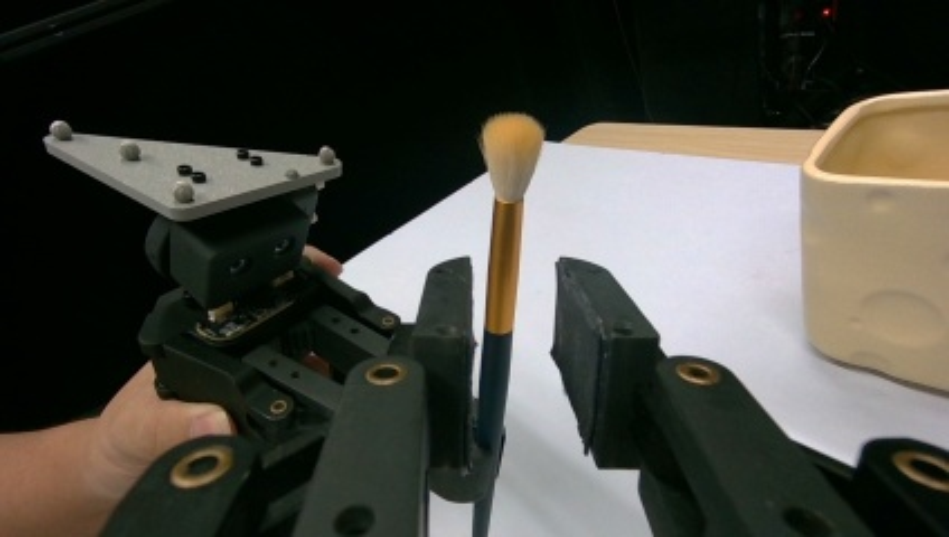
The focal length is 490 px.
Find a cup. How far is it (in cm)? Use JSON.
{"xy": [885, 236], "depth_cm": 18.8}
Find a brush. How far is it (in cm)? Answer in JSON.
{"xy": [504, 269], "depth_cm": 9.7}
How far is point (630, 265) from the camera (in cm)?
37.5
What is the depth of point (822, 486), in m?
0.050
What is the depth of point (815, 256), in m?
0.216
